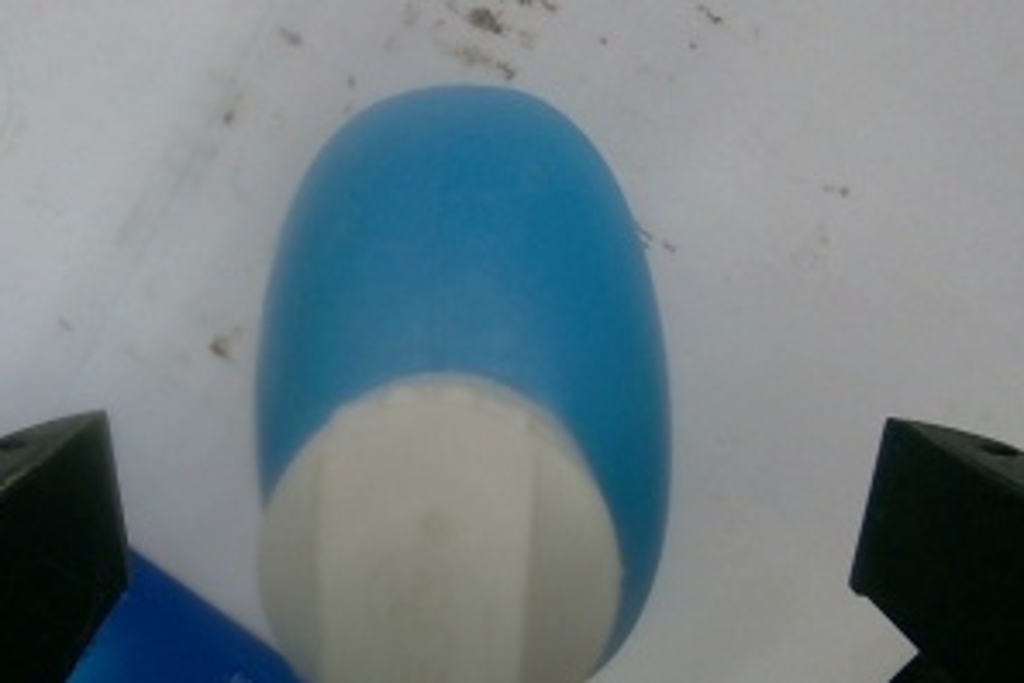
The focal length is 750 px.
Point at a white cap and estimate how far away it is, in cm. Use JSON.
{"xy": [443, 563], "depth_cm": 5.9}
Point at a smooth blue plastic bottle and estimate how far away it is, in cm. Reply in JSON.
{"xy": [460, 270], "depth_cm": 7.6}
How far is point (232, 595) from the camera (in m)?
0.28
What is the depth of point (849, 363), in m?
0.24
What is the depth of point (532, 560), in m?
0.06
